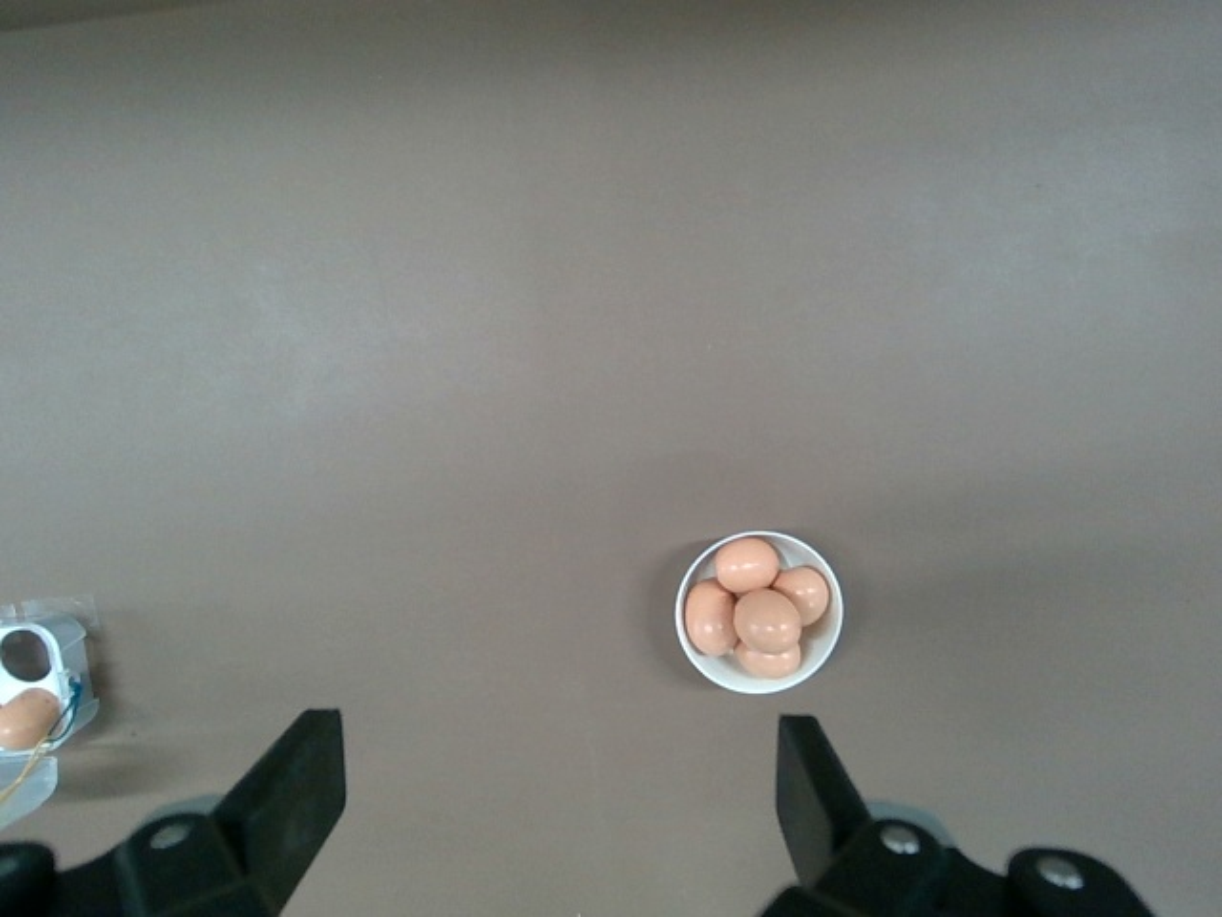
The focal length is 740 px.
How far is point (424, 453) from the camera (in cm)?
56.2
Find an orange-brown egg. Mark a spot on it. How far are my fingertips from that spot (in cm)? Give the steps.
Where the fingertips would meet: at (566, 730), depth ≈ 16.4 cm
Orange-brown egg: at (766, 616), depth ≈ 49.7 cm
Ahead = object depth − fingertip depth = 49.7 − 16.4 = 33.3 cm
Right of the fingertips ≈ 11.2 cm
Down from the fingertips ≈ 4.4 cm
Total distance = √(ahead² + right² + down²) = √(33.3² + 11.2² + 4.4²) = 35.4 cm
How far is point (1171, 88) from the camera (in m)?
0.529
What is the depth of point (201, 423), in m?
0.562
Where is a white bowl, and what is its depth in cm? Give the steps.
Pixel: (722, 669)
Edge pixels: (674, 612), (842, 612)
Size in pixels = 842 − 674 = 168 px
Actual size ≈ 12.1 cm
Distance = focal length × actual size / size in pixels = 740 × 12.1 / 168 = 53.3 cm
